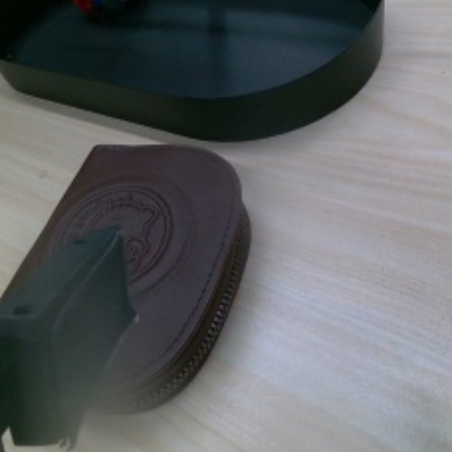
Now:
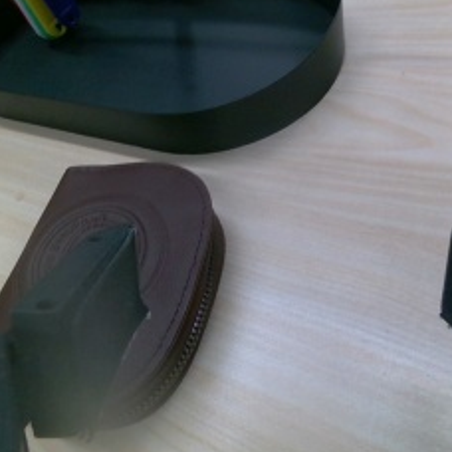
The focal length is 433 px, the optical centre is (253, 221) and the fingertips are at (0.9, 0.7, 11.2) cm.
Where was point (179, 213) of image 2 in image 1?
[207, 198]
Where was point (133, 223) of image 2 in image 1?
[159, 205]
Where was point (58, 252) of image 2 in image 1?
[81, 229]
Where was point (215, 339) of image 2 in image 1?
[236, 331]
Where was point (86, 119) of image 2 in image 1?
[115, 100]
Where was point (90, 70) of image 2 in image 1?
[121, 52]
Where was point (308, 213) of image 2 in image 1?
[339, 208]
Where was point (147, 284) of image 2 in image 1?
[169, 270]
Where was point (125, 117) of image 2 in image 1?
[155, 101]
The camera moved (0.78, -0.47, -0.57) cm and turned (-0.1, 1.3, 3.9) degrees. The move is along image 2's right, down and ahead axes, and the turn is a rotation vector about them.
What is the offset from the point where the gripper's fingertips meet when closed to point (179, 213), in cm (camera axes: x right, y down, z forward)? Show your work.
Match in image 1: (207, 198)
Lens distortion: small
Without the rotation = (207, 198) rotated by (0.1, -1.3, -3.9) degrees = (196, 201)
Shift in x = 196 - 179 = 17 px
Pixels from centre = 196 - 253 = -57 px
Depth = (focal length * move right - pixels from centre * move ahead) / shift = (433 * 0.78 - (-57) * (-0.57)) / 17 = (337.74 - 32.49) / 17 = 305.25 / 17 = 18.0 cm
Right of the camera = (x - centre x) * depth / focal length = (179 - 253) * 18.0 / 433 = -3.1 cm
Down from the camera = (y - centre y) * depth / focal length = (213 - 221) * 18.0 / 433 = -0.3 cm
From the fingertips = (right, down, depth) - fingertips = (-3.1, -0.3, 18.0) - (0.9, 0.7, 11.2) = (-4.0, -1.0, 6.8) cm
Is that point where the fingertips would close? no
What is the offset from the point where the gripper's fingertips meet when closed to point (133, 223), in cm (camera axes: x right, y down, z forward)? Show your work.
Match in image 1: (159, 205)
Lens distortion: small
Without the rotation = (159, 205) rotated by (0.1, -1.3, -3.9) degrees = (148, 211)
Shift in x = 148 - 133 = 15 px
Pixels from centre = 148 - 253 = -105 px
Depth = (focal length * move right - pixels from centre * move ahead) / shift = (433 * 0.78 - (-105) * (-0.57)) / 15 = (337.74 - 59.85) / 15 = 277.89 / 15 = 18.5 cm
Right of the camera = (x - centre x) * depth / focal length = (133 - 253) * 18.5 / 433 = -5.1 cm
Down from the camera = (y - centre y) * depth / focal length = (223 - 221) * 18.5 / 433 = 0.1 cm
From the fingertips = (right, down, depth) - fingertips = (-5.1, 0.1, 18.5) - (0.9, 0.7, 11.2) = (-6.0, -0.6, 7.3) cm
Is that point where the fingertips would close? no
